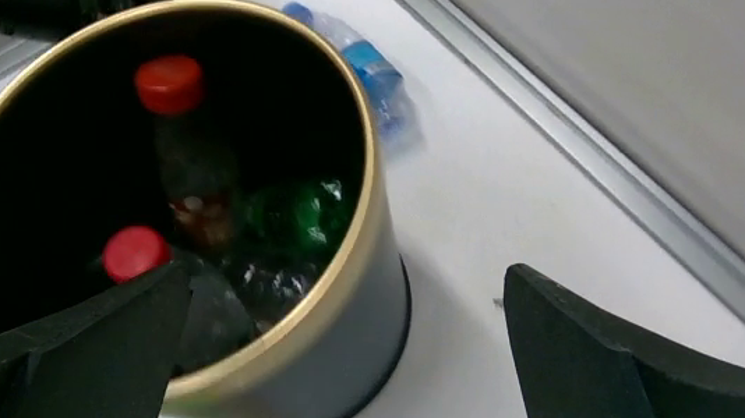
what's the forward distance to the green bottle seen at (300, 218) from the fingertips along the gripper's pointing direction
17.2 cm
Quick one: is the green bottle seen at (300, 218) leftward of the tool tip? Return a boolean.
true
